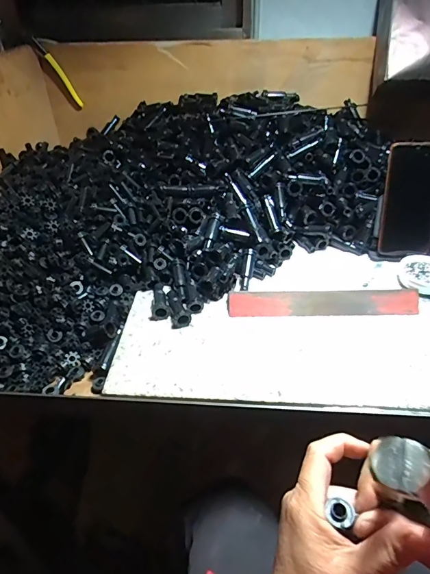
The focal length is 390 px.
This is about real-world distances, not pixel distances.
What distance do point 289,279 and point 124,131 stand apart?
42.9 centimetres

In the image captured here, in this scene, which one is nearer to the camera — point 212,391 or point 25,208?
point 212,391

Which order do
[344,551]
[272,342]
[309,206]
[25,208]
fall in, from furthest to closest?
1. [309,206]
2. [25,208]
3. [272,342]
4. [344,551]

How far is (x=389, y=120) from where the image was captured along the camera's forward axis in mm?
791

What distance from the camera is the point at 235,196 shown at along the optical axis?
657 millimetres

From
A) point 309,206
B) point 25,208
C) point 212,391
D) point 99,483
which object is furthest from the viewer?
point 99,483

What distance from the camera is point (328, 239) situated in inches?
26.00

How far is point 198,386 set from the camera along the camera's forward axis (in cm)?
45.3

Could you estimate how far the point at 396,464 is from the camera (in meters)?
0.16

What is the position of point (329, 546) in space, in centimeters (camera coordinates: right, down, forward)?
(6.9, 15.8, 23.8)

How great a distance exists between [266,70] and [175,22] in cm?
29.0

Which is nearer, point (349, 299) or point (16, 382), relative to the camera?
point (16, 382)

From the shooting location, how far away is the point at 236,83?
2.604ft

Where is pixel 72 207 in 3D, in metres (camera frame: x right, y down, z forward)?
(-0.220, -0.124, 0.607)

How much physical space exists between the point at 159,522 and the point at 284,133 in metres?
0.90

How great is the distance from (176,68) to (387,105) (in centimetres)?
41.3

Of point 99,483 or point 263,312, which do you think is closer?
point 263,312

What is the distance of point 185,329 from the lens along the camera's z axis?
52.4 centimetres

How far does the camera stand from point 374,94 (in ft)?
2.32

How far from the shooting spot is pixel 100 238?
0.58 metres

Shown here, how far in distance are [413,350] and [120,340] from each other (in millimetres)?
373

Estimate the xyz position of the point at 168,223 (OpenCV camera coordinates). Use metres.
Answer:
(-0.074, -0.101, 0.627)

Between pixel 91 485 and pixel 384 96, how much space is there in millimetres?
1024
